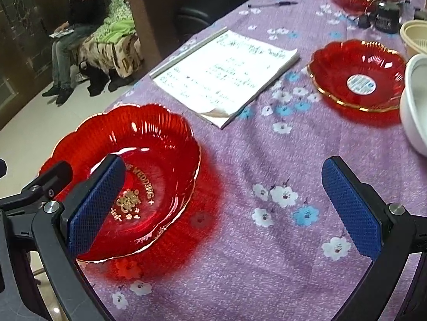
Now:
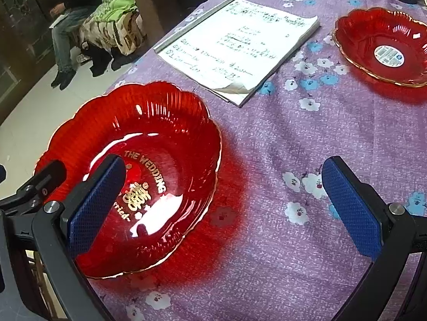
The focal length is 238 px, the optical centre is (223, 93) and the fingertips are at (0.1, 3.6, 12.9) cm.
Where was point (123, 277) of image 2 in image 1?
[111, 267]
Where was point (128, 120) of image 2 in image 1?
[124, 136]
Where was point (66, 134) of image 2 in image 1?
[69, 144]
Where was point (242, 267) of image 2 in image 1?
[215, 262]
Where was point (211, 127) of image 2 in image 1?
[193, 145]
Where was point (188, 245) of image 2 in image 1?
[170, 242]
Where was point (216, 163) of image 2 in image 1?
[195, 172]
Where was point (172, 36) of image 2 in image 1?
[166, 64]
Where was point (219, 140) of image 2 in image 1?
[198, 156]
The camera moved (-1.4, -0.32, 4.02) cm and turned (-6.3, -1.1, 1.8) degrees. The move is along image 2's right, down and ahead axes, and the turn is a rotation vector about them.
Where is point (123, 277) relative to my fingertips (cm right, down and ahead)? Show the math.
Same point in image 1: (111, 267)
Lens distortion: significant, but it mostly cancels in the depth
With the camera's turn undone = (111, 267) rotated by (6.3, 1.1, -1.8) degrees = (129, 231)
Parallax in y = 231 - 277 = -46 px
Pixels from centre = 231 - 93 = 138 px
Depth = (focal length × move down - pixels from centre × move ahead) / parallax = (238 × (-0.32) - 138 × 4.02) / (-46) = (-76.16 - 554.76) / (-46) = -630.92 / (-46) = 13.7 cm
Right of the camera ≈ -8.1 cm
Down from the camera ≈ 15.0 cm
Offset = (right, down, depth) - fingertips = (-8.1, 15.0, 13.7) - (0.1, 3.6, 12.9) = (-8.2, 11.4, 0.8) cm
If I closed now, would that point be between the fingertips? no
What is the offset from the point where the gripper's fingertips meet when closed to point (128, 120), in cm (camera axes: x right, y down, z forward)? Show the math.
Same point in image 1: (124, 136)
Lens distortion: small
With the camera's turn undone = (124, 136) rotated by (6.3, 1.1, -1.8) degrees = (132, 112)
Parallax in y = 112 - 120 = -8 px, too small to triangulate
Estimated depth ≈ 25.4 cm
Right of the camera ≈ -10.7 cm
Down from the camera ≈ 3.1 cm
Offset = (right, down, depth) - fingertips = (-10.7, 3.1, 25.4) - (0.1, 3.6, 12.9) = (-10.8, -0.5, 12.5) cm
If I closed now, would that point be between the fingertips? no
